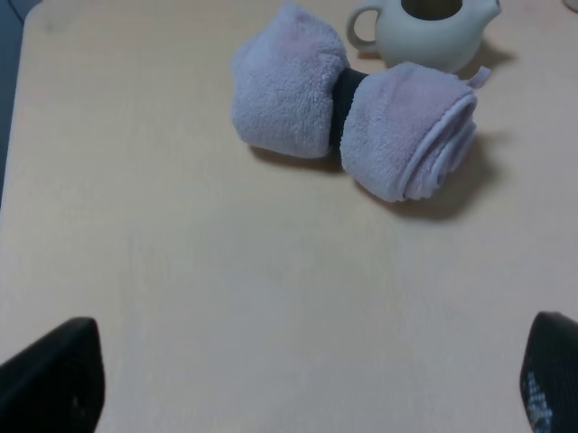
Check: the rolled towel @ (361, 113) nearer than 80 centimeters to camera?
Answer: Yep.
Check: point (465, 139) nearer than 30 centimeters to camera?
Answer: Nope.
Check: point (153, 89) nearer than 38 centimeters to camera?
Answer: Nope.
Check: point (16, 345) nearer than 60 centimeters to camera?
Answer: Yep.
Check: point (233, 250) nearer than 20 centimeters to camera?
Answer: Nope.
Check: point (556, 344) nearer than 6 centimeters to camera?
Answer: Nope.
